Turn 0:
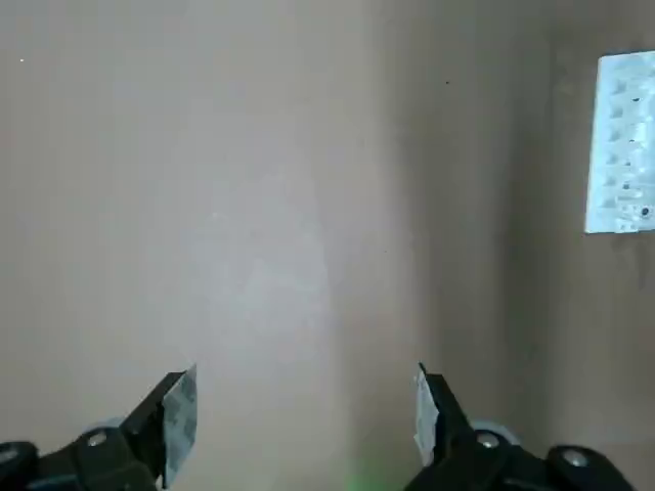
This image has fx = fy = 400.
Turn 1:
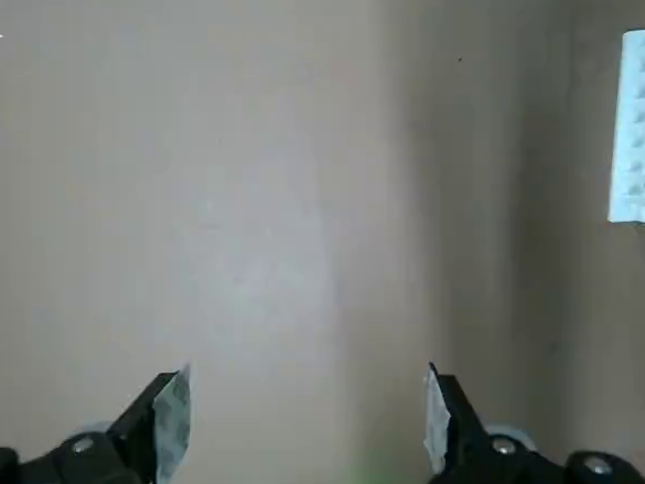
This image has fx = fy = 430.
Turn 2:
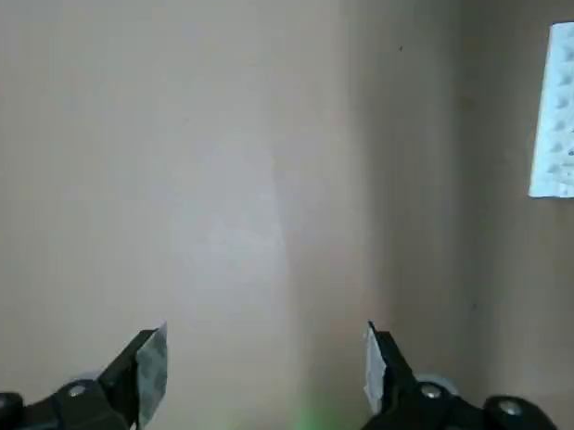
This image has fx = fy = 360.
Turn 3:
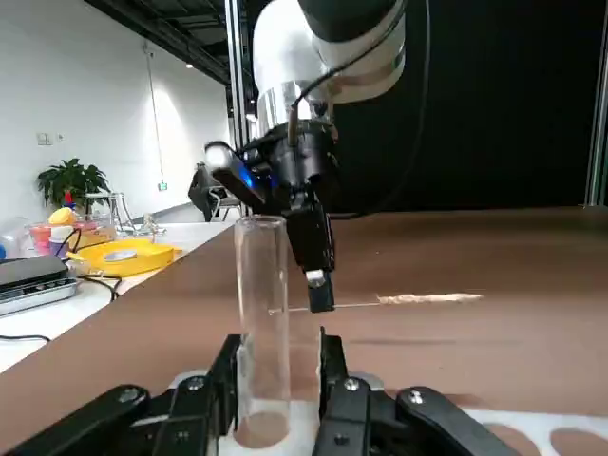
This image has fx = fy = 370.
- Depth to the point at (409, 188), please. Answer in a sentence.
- The point at (409, 188) is at a depth of 126.8 cm.
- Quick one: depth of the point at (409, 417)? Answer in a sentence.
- The camera sees the point at (409, 417) at a depth of 9.6 cm.
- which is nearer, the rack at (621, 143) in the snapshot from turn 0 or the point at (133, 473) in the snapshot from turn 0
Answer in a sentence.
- Between the rack at (621, 143) in the snapshot from turn 0 and the point at (133, 473) in the snapshot from turn 0, the lens is nearest to the point at (133, 473) in the snapshot from turn 0.
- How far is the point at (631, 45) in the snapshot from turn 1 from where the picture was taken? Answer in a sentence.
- From where the picture was taken, the point at (631, 45) in the snapshot from turn 1 is about 47.0 cm away.
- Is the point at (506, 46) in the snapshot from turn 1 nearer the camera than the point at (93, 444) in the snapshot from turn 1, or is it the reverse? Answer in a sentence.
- Of the point at (506, 46) in the snapshot from turn 1 and the point at (93, 444) in the snapshot from turn 1, the one in front from the camera's view is the point at (93, 444) in the snapshot from turn 1.
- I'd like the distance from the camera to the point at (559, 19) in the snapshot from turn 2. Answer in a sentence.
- The range from the camera to the point at (559, 19) in the snapshot from turn 2 is 44.5 cm.
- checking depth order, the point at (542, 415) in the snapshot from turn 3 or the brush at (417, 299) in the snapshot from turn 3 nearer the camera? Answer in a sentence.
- Comparing the point at (542, 415) in the snapshot from turn 3 with the brush at (417, 299) in the snapshot from turn 3, the nearer to the camera is the point at (542, 415) in the snapshot from turn 3.
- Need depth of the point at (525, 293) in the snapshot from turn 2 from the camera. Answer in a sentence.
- The camera depth at the point at (525, 293) in the snapshot from turn 2 is 54.4 cm.
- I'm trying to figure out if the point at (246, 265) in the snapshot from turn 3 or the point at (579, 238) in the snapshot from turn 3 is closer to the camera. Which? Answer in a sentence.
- Between the point at (579, 238) in the snapshot from turn 3 and the point at (246, 265) in the snapshot from turn 3, the nearer to the camera turns out to be the point at (246, 265) in the snapshot from turn 3.
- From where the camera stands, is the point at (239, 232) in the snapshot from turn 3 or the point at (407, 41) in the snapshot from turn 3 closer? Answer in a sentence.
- In the comparison between the point at (239, 232) in the snapshot from turn 3 and the point at (407, 41) in the snapshot from turn 3, the closer to the camera is the point at (239, 232) in the snapshot from turn 3.
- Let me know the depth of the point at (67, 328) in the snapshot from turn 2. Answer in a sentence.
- The point at (67, 328) in the snapshot from turn 2 appears at a camera distance of 61.0 cm.
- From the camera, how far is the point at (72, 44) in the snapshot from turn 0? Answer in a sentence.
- Relative to the camera, the point at (72, 44) in the snapshot from turn 0 sits at a depth of 49.7 cm.
